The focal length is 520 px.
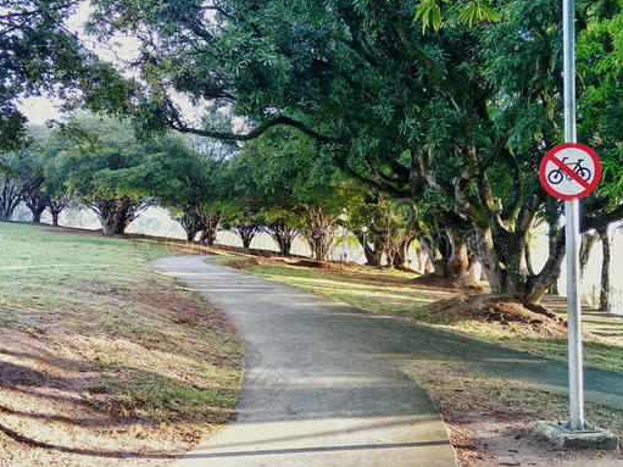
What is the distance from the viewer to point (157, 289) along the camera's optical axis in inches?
532

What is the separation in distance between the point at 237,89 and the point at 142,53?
6.36 feet

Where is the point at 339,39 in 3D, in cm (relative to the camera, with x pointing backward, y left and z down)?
(-1085, -59, -405)

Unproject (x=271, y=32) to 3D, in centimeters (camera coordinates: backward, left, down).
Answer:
(-1028, 79, -396)

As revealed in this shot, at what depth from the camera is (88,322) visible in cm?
820

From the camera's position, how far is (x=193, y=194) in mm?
38260

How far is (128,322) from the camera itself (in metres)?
8.95

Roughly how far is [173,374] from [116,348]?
3.19 feet

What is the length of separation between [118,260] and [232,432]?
676 inches

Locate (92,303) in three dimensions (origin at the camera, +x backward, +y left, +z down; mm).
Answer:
(-9735, 4001, 1269)

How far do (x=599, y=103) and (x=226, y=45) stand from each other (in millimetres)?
7090

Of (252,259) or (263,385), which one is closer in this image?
(263,385)

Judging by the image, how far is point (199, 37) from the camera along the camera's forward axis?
12090 millimetres

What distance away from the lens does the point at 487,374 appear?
820 cm

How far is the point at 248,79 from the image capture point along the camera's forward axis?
9392 millimetres

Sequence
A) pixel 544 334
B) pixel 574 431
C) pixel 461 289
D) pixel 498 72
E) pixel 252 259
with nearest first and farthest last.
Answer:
pixel 574 431 → pixel 498 72 → pixel 544 334 → pixel 461 289 → pixel 252 259

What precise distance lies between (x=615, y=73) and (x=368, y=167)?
25.9 feet

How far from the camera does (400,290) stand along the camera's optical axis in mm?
22424

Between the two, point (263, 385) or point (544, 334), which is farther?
point (544, 334)

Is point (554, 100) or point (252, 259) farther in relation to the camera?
point (252, 259)

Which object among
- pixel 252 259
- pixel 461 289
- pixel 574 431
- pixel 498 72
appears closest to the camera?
pixel 574 431

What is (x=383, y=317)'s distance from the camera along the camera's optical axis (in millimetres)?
13437

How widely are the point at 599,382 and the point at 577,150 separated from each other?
452 cm
